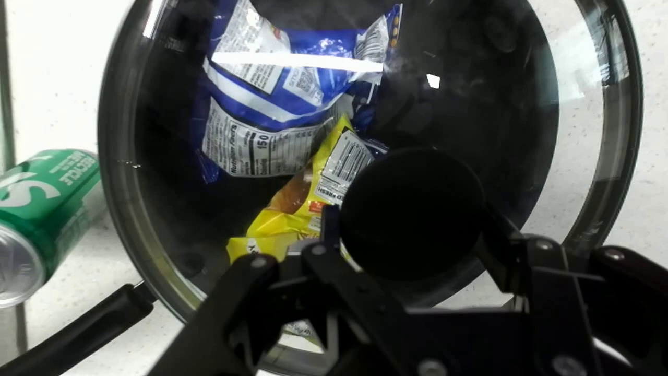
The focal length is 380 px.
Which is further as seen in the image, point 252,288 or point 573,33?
point 573,33

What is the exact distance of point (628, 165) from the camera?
0.212 m

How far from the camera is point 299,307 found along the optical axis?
4.51 inches

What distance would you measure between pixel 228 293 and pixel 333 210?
2.61 inches

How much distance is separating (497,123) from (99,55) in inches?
10.92

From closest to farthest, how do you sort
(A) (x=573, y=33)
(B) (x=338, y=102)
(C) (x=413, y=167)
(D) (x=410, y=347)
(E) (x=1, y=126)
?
1. (D) (x=410, y=347)
2. (C) (x=413, y=167)
3. (B) (x=338, y=102)
4. (E) (x=1, y=126)
5. (A) (x=573, y=33)

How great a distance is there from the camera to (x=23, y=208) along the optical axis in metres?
0.199

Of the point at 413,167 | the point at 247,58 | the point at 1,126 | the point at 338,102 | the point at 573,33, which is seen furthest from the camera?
the point at 573,33

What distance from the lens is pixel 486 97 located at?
0.270 m

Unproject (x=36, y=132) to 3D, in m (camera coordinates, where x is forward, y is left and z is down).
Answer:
(0.267, 0.211, -0.036)

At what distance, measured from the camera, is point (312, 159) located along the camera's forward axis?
9.76 inches

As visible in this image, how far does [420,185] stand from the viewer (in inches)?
5.81

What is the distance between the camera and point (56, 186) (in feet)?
0.739

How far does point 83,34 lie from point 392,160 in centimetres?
23.1

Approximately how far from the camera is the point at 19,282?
19.8cm

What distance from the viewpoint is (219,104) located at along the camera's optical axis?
228 millimetres

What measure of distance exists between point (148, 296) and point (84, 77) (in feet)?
0.508

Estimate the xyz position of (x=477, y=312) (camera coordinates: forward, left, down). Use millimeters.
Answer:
(93, -34, 31)

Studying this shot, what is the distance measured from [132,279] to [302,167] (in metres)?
0.192

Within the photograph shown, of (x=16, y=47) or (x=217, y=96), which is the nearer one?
(x=217, y=96)

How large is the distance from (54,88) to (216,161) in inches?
4.91

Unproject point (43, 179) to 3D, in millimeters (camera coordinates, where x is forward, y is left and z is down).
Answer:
(224, 173, -2)

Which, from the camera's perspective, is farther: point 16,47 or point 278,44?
point 16,47
